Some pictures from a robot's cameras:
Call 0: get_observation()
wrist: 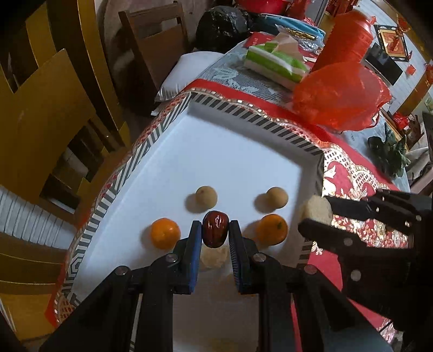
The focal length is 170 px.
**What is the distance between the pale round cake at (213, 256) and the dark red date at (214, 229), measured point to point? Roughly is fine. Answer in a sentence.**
The straight-line distance between the pale round cake at (213, 256) and the dark red date at (214, 229) is 5 centimetres.

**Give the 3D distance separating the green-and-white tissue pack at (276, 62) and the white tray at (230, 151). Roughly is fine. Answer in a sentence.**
distance from the green-and-white tissue pack at (276, 62) to the white tray at (230, 151) is roughly 27 centimetres

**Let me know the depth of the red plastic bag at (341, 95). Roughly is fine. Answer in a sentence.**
Seen from the camera, the red plastic bag at (341, 95) lies at a depth of 21 centimetres.

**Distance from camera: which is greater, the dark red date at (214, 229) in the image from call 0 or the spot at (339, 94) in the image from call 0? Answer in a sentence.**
Of the dark red date at (214, 229) in the image from call 0 and the spot at (339, 94) in the image from call 0, the one farther from the camera is the spot at (339, 94) in the image from call 0.

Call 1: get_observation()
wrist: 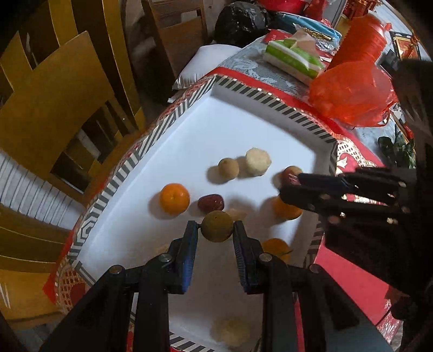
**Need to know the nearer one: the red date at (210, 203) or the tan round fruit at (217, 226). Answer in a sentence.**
Between the red date at (210, 203) and the tan round fruit at (217, 226), the lens is nearest to the tan round fruit.

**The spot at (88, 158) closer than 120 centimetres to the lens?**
Yes

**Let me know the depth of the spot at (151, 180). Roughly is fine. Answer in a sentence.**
Along the camera's viewing axis, the spot at (151, 180) is 19 centimetres out.

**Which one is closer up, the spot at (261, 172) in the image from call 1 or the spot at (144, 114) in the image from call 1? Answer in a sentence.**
Of the spot at (261, 172) in the image from call 1 and the spot at (144, 114) in the image from call 1, the lower depth value goes to the spot at (261, 172) in the image from call 1.

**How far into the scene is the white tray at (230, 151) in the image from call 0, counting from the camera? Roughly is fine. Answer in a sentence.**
Measured from the camera, the white tray at (230, 151) in the image from call 0 is 23 centimetres away.

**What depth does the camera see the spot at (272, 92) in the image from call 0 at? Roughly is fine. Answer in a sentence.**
The estimated depth of the spot at (272, 92) in the image from call 0 from the camera is 33 centimetres.

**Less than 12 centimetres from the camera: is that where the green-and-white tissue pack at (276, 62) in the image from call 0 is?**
No

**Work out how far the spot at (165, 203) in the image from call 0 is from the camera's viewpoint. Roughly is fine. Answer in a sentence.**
From where the picture was taken, the spot at (165, 203) in the image from call 0 is about 19 centimetres away.

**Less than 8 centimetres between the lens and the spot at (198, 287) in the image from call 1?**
No

